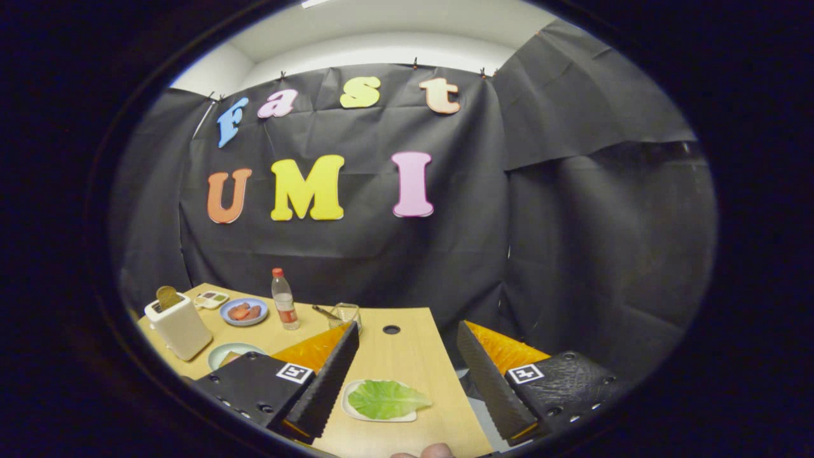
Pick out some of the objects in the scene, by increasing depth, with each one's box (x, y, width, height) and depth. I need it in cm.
1. plastic bottle: [272, 268, 28, 62]; 49.1 cm
2. yellow letter M: [271, 155, 73, 66]; 80.2 cm
3. purple letter I: [391, 151, 43, 66]; 83.9 cm

